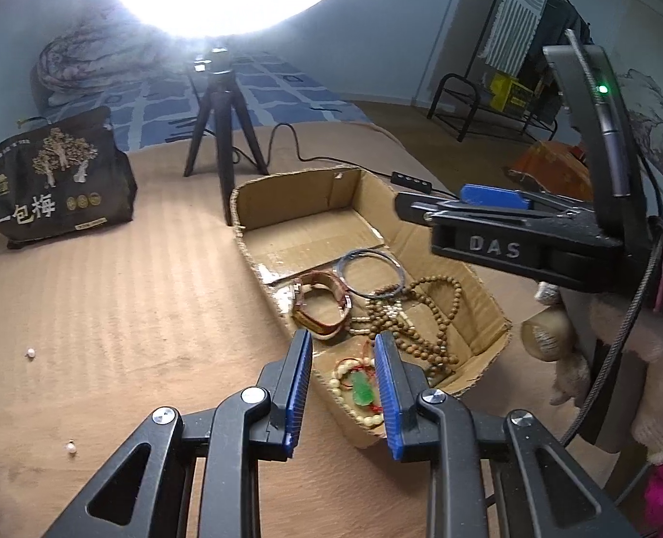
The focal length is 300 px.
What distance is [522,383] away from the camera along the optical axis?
260mm

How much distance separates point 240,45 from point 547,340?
1.64 m

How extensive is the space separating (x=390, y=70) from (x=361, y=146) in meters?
1.54

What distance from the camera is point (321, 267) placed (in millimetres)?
307

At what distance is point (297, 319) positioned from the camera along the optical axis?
0.26 metres

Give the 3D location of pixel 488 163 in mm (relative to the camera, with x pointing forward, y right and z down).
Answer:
(1482, 909, -614)

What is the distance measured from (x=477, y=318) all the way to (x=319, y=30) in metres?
1.67

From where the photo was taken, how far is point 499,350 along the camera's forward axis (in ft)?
0.68

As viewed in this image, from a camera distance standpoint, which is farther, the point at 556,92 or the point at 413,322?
the point at 556,92

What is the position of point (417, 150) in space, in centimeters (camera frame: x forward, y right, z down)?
(135.6, 42.7, -59.1)

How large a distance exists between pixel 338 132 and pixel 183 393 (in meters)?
0.52

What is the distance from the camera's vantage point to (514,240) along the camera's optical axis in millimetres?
96

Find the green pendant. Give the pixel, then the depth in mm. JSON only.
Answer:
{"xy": [363, 389], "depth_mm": 224}

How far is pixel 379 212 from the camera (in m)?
0.34

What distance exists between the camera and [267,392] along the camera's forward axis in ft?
0.27

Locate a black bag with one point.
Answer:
(53,191)

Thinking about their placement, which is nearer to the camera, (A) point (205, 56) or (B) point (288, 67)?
(A) point (205, 56)

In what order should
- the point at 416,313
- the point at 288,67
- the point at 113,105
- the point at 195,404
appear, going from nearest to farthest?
the point at 195,404 → the point at 416,313 → the point at 113,105 → the point at 288,67

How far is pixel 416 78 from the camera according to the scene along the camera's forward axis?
170.9 centimetres
